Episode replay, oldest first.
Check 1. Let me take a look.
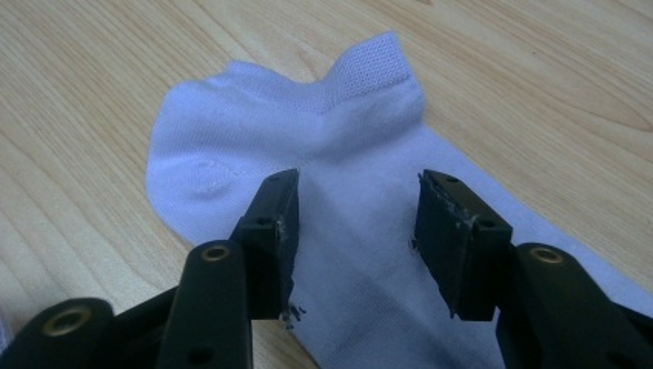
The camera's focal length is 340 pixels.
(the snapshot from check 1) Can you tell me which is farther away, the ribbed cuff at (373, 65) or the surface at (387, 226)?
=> the ribbed cuff at (373, 65)
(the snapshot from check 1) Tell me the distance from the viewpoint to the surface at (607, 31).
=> 141 millimeters
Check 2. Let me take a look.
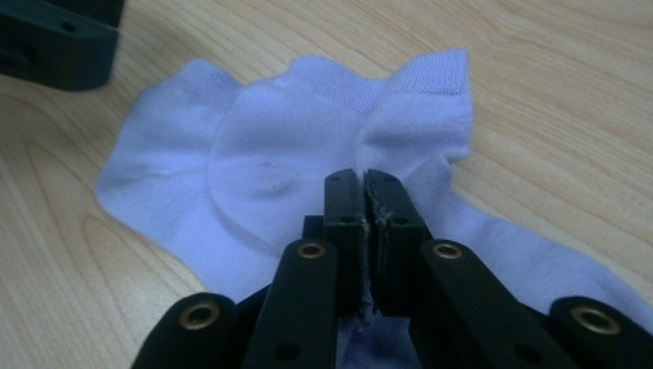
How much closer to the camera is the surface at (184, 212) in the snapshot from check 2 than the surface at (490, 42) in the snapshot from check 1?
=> 21 millimeters
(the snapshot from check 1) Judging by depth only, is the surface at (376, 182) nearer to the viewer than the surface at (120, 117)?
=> yes
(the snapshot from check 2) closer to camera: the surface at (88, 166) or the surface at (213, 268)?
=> the surface at (213, 268)
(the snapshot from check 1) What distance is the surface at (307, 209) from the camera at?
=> 97 millimeters
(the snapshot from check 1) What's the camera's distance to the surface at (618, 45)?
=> 139 millimeters
